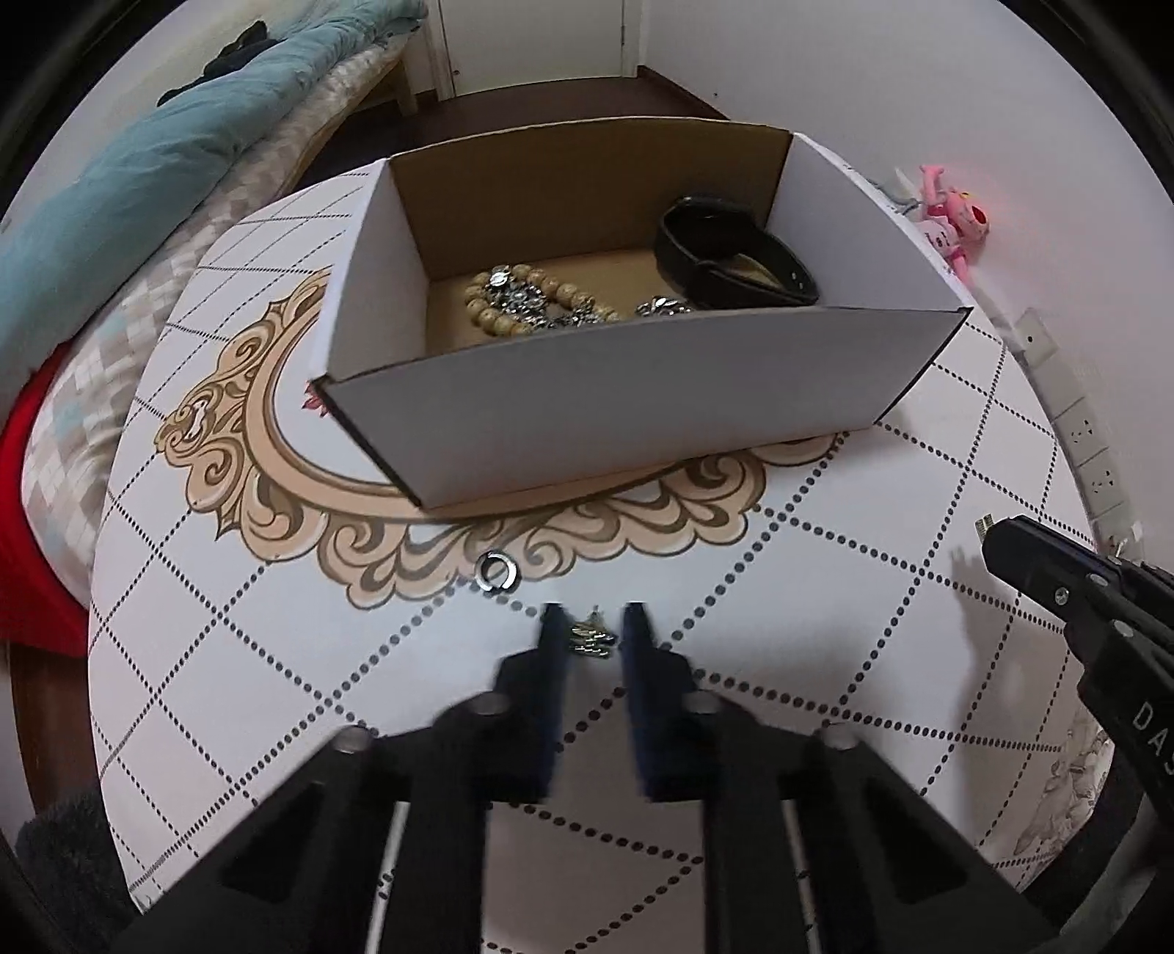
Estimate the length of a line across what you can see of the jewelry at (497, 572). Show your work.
Real size ≈ 1.4 cm
Edge pixels: (473, 572), (519, 572)
Size in the image = 519 - 473 = 46 px
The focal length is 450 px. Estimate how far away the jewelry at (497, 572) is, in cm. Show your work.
Depth = focal length · real size / size in the image = 450 · 1.4 / 46 = 13.7 cm
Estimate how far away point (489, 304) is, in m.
0.167
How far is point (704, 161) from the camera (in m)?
0.147
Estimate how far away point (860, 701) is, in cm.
11.5
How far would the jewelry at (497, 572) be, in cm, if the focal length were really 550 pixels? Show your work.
Depth = focal length · real size / size in the image = 550 · 1.4 / 46 = 16.7 cm
